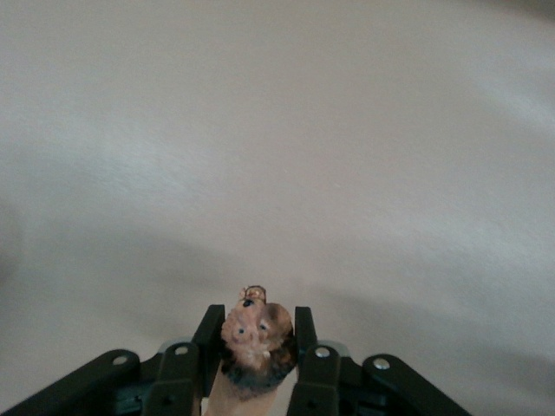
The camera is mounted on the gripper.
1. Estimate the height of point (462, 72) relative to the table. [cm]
0 cm
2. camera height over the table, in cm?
30 cm
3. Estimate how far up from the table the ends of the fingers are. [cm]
13 cm
